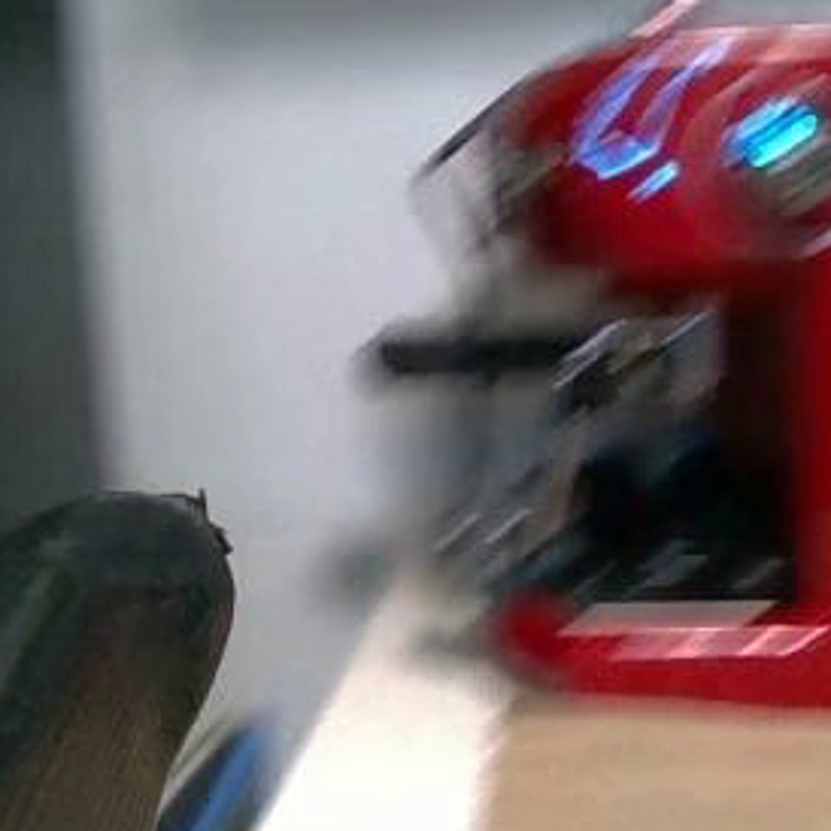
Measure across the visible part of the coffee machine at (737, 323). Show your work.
True size: about 26.7 cm
Edges: (726, 700), (746, 24)
Size in pixels = sqrt((746 - 726)^2 + (700 - 24)^2) = 676 px
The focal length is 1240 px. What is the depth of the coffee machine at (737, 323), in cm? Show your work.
Depth = focal length * true size / size in pixels = 1240 * 26.7 / 676 = 49.0 cm
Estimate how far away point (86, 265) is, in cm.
66.4
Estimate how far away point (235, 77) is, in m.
0.728
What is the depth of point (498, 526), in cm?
54.2
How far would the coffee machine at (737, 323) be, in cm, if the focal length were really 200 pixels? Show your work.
Depth = focal length * true size / size in pixels = 200 * 26.7 / 676 = 7.9 cm
